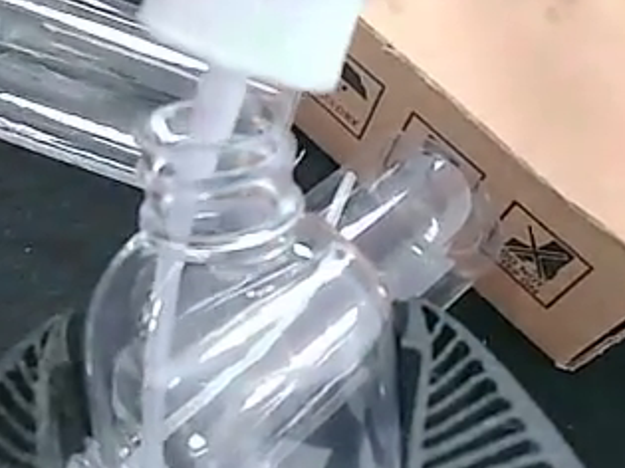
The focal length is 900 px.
* **deeper object, the held bottle at <18, 64> vs point <274, 332>:** The held bottle at <18, 64>.
* **deeper object, point <399, 163> vs point <195, 449>:** Point <399, 163>.
* **closest between point <427, 114> and point <302, 449>:** Point <302, 449>.
